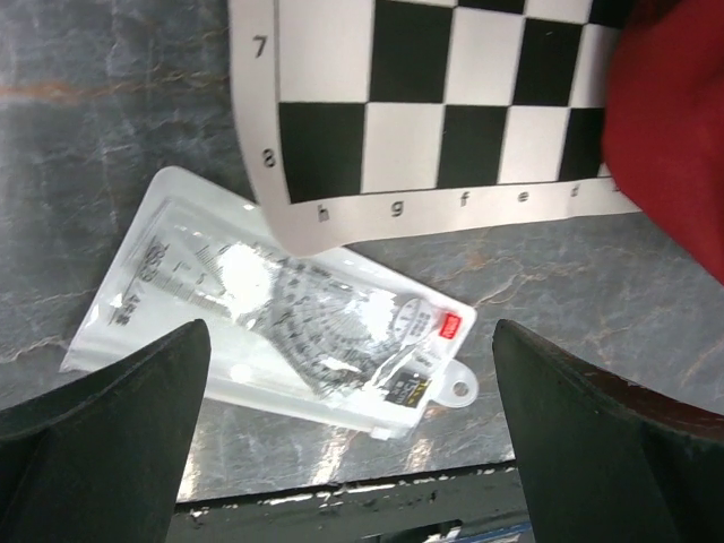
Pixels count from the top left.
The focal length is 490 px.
depth from camera for point (196, 359) -> ~0.136 m
Find the real distance, not the image one, between point (591, 225) and point (62, 439). -> ~0.282 m
Which of the two, point (62, 439) or point (584, 328), is further from the camera? -> Point (584, 328)
What's the camera depth reading for point (526, 101)? -> ~0.227 m
From where this photo was taken, how far away is point (560, 344)? -> ~0.315 m
